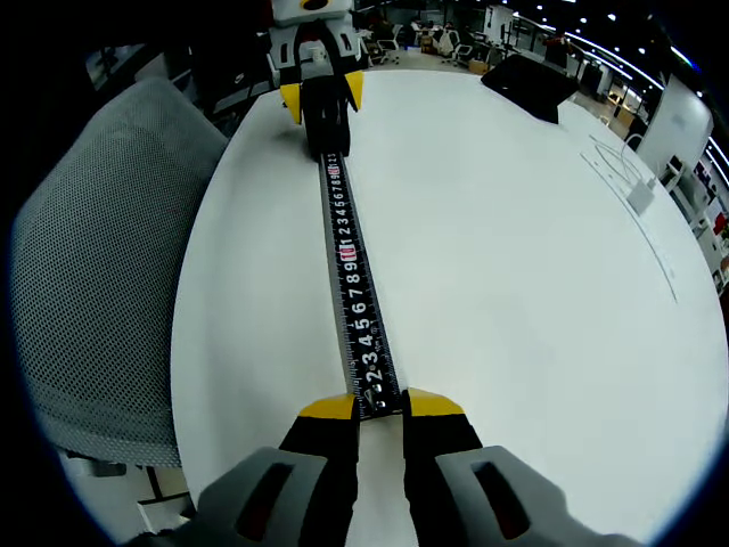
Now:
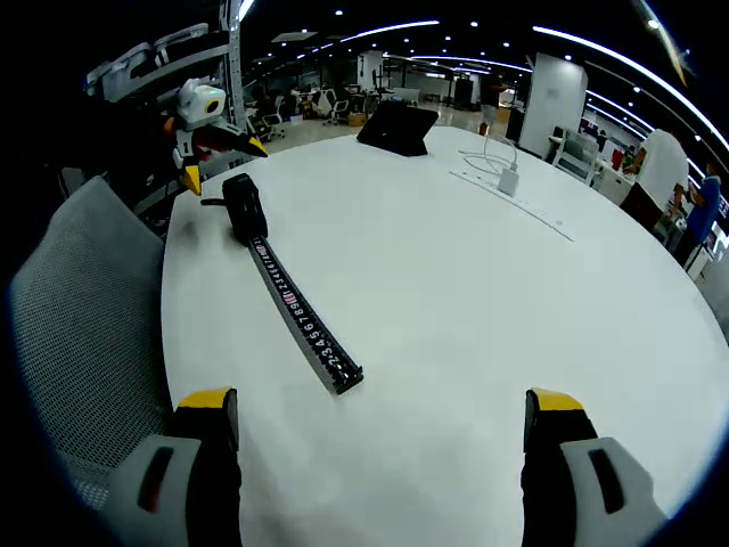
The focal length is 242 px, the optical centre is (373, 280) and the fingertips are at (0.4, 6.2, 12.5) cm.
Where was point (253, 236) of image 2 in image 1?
[328, 151]
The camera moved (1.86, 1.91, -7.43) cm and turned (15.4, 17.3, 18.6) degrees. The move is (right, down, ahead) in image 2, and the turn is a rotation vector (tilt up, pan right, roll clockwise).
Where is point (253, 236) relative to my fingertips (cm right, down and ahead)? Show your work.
Same point in image 1: (328, 151)
Lens distortion: too large to triangulate
Estimated depth ≈ 28.6 cm
Right of the camera ≈ -15.8 cm
Down from the camera ≈ -5.7 cm
From the fingertips = (right, down, depth) − fingertips = (-15.8, -5.7, 28.6) − (0.4, 6.2, 12.5) = (-16.2, -11.9, 16.1) cm
Between the fingers? no
